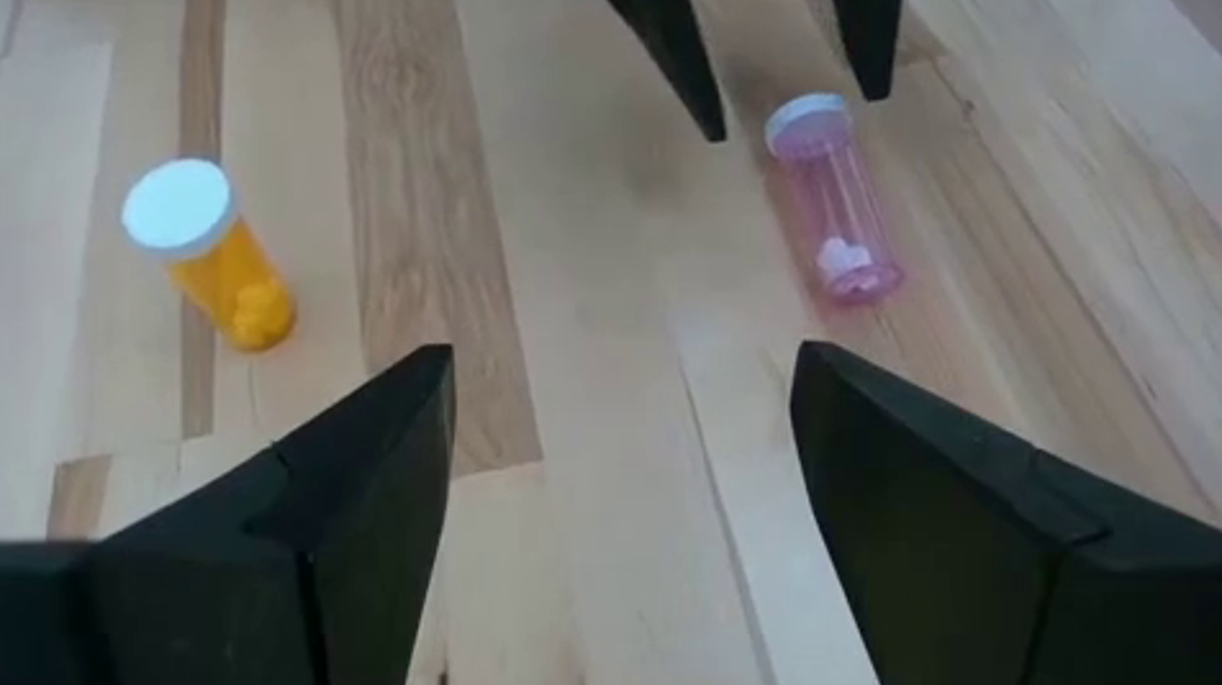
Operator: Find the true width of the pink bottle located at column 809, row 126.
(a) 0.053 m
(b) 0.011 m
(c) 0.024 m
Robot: (c) 0.024 m
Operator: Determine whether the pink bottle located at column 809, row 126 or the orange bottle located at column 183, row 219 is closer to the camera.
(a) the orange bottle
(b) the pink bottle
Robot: (a) the orange bottle
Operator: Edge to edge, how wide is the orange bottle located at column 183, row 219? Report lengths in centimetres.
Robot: 2.2 cm
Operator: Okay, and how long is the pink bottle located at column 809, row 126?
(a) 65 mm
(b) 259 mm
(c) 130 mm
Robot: (a) 65 mm
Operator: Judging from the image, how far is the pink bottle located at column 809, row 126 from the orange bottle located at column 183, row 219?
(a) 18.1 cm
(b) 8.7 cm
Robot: (a) 18.1 cm
